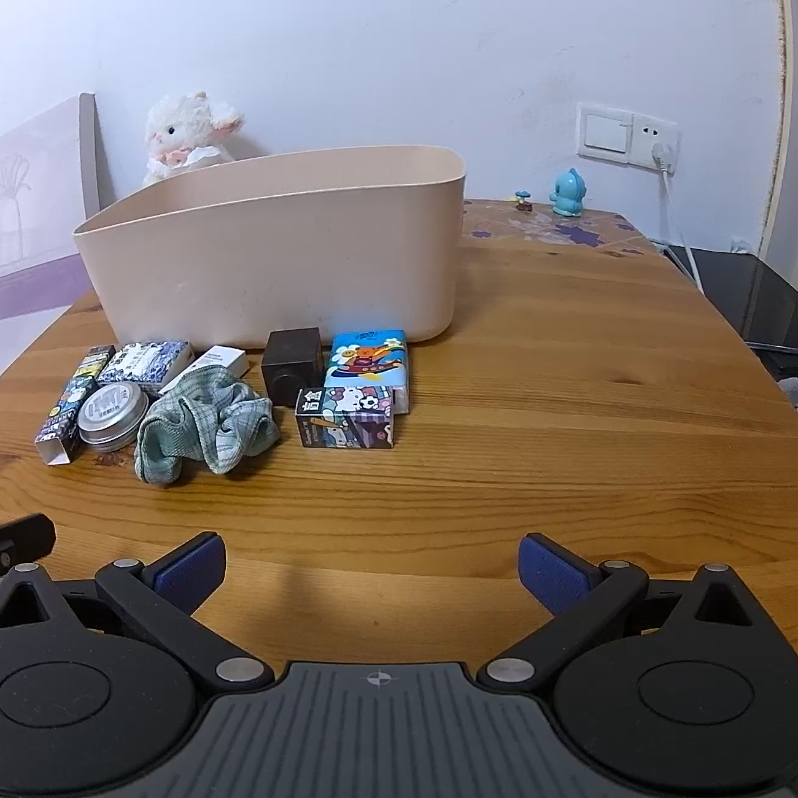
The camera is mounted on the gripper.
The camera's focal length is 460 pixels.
<question>If the blue tissue pack is dragged toward the blue figurine, which side of the blue tissue pack trails, left or right? Return JSON.</question>
<answer>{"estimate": "left"}</answer>
<question>A helper must lay a rope straight from the camera to one object. Which requires the longest rope, the blue figurine or the green plaid scrunchie? Return JSON.</question>
<answer>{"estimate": "the blue figurine"}</answer>
<question>Would a left-to-right scan of this photo reach the dark cube at (292,365) before the blue figurine? Return JSON.</question>
<answer>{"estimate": "yes"}</answer>
<question>Looking from the bottom of the picture upward, is the blue figurine seen later than the blue tissue pack? Return JSON.</question>
<answer>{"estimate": "yes"}</answer>
<question>If this picture were projected onto a screen, which side would the green plaid scrunchie be on for the audience in front: left or right? Return JSON.</question>
<answer>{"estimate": "left"}</answer>
<question>If this photo were mirrored left-to-right, would the blue tissue pack then appear to the right of the green plaid scrunchie? Return JSON.</question>
<answer>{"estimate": "no"}</answer>
